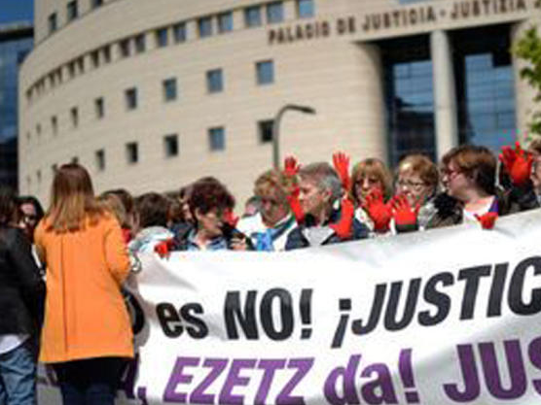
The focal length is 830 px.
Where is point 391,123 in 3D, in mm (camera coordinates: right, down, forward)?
(6375, -4153, 43383)

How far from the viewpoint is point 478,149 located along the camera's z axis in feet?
15.7

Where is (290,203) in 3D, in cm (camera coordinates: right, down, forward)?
(13, 1, 557)

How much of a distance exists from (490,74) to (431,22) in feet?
16.2

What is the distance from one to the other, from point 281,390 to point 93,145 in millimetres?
47356

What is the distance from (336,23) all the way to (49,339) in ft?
124

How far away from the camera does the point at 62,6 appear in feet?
176

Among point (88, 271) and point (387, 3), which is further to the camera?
point (387, 3)

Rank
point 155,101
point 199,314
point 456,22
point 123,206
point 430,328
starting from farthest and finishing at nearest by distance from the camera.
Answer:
point 155,101, point 456,22, point 123,206, point 199,314, point 430,328

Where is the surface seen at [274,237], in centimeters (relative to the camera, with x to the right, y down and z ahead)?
(3, 24, 562)

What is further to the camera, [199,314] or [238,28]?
[238,28]

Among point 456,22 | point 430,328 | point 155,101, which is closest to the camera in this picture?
point 430,328

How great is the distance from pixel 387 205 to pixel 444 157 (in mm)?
825

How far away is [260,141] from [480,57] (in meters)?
12.1

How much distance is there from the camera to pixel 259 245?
560 centimetres

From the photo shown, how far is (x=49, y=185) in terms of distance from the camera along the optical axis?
55.7 meters

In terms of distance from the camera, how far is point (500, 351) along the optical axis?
156 inches

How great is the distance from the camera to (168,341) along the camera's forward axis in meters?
5.21

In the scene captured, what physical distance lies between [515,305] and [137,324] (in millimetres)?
2485

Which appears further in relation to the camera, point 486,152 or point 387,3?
point 387,3

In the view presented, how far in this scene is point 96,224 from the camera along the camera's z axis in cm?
496

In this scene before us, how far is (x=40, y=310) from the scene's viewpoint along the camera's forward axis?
536 cm

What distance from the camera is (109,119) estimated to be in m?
49.1
